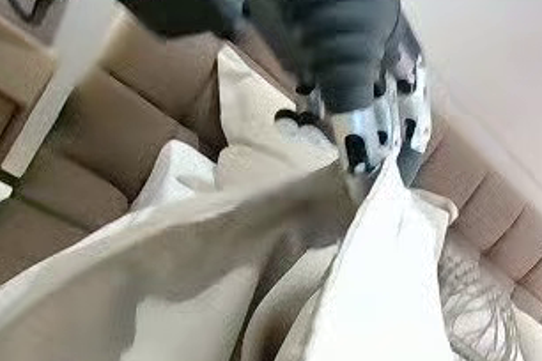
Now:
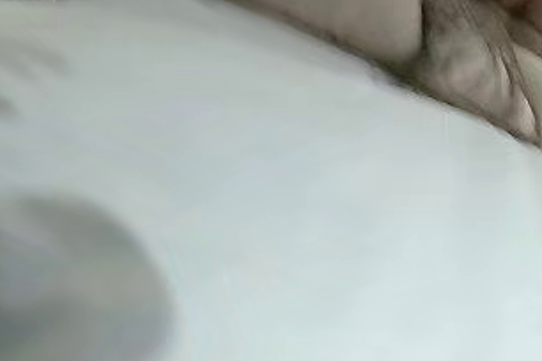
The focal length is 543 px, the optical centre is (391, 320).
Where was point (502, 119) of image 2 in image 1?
out of view
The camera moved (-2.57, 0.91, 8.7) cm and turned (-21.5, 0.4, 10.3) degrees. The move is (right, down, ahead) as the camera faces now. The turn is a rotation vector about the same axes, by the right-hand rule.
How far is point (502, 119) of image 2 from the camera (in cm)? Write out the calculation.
Match in image 1: out of view, so can't triangulate
Estimated depth ≈ 127.0 cm
